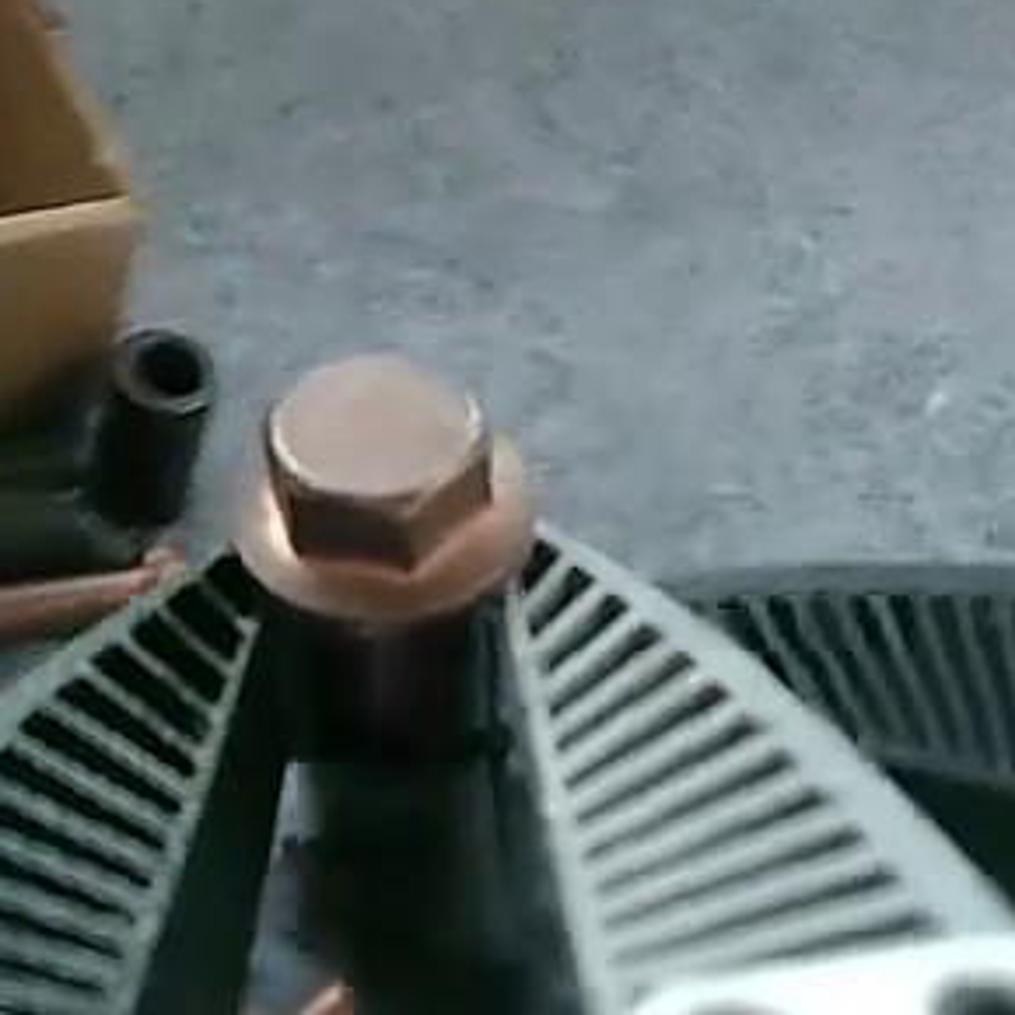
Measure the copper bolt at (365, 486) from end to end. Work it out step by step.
Physical size ≈ 1.9 cm
Opposite edges: (268, 459), (531, 534)
Apparent size = √((531 − 268)² + (534 − 459)²) = 273 px
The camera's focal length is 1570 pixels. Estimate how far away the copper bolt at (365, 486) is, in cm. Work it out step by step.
Depth = focal length × physical size ÷ apparent size = 1570 × 1.9 ÷ 273 = 10.9 cm
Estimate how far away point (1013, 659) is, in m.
0.13
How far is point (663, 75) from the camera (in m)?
0.41
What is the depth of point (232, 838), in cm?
10.1
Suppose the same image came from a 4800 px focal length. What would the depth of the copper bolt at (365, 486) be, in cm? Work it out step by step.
Depth = focal length × physical size ÷ apparent size = 4800 × 1.9 ÷ 273 = 33.4 cm
